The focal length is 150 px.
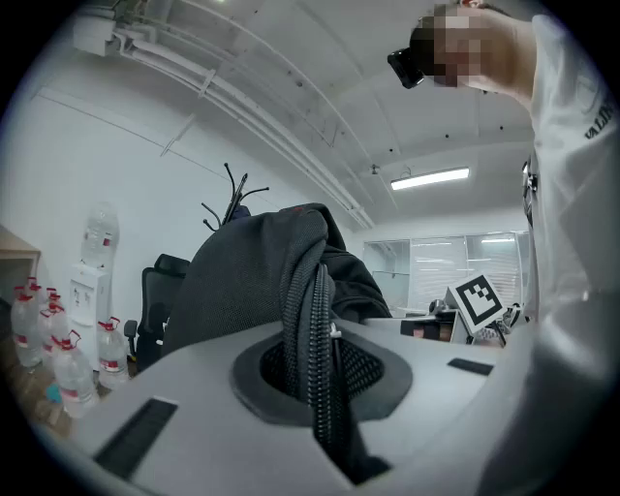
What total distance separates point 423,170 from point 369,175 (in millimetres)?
1174

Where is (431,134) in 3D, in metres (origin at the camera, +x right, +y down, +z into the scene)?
(2.066, -1.949, 1.737)

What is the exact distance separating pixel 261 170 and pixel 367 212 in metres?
2.837

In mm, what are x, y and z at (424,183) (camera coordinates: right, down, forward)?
(1716, -959, 1816)

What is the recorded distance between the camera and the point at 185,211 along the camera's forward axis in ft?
3.912

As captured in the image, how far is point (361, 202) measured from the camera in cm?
363.2

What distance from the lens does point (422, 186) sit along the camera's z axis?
2.800 meters

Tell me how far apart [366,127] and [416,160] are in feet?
3.822

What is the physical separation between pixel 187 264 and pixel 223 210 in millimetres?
707

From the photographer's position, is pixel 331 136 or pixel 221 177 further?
pixel 331 136

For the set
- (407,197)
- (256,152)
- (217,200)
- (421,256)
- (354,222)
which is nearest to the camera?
(217,200)

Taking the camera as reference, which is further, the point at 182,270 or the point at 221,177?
the point at 221,177

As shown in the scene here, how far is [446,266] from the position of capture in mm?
2370

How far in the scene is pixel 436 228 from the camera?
8.495ft

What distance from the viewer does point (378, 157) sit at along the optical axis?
8.419 ft

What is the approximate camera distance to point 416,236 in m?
2.803

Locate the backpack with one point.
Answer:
(315, 329)

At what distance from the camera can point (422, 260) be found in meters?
2.693
